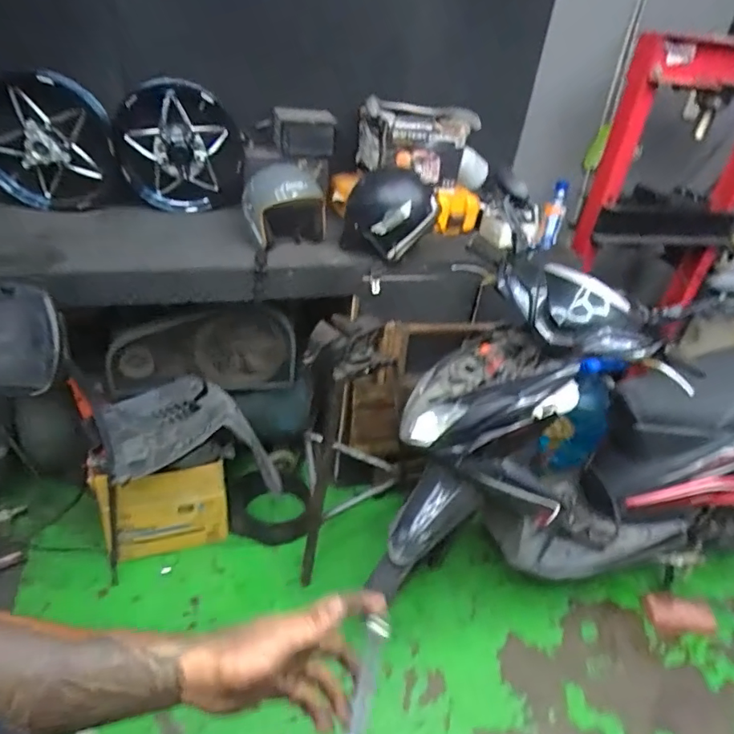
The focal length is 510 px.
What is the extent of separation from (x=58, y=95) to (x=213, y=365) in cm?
90.4

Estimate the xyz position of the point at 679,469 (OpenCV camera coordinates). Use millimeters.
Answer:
(913, 300, 1487)

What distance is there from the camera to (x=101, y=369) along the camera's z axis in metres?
1.65

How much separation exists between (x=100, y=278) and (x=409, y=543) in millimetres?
1066

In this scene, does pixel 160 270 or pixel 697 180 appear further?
pixel 697 180

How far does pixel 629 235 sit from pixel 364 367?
4.097ft

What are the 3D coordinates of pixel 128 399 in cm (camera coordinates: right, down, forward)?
(-76.2, 10.3, 162.8)

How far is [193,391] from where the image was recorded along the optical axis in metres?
1.65

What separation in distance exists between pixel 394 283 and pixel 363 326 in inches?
10.50

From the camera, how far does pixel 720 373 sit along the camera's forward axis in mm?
1471

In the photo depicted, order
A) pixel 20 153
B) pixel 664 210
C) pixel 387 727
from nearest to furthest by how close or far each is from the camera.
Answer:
pixel 387 727
pixel 20 153
pixel 664 210

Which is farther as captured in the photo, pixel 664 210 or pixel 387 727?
pixel 664 210

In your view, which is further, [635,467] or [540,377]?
[635,467]

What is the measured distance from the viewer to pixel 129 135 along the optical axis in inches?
62.42

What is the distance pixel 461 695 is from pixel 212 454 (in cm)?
100.9

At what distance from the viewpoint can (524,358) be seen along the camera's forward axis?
134.9 centimetres

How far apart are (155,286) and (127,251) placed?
0.15 metres

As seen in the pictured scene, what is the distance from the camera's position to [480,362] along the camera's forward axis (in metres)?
1.43

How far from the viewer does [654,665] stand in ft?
5.06

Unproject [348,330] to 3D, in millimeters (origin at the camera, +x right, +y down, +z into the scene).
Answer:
(-50, -97, 1372)

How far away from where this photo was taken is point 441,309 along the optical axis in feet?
5.63

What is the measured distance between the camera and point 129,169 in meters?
1.66

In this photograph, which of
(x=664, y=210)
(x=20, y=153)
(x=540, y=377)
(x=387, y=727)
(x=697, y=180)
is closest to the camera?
(x=540, y=377)
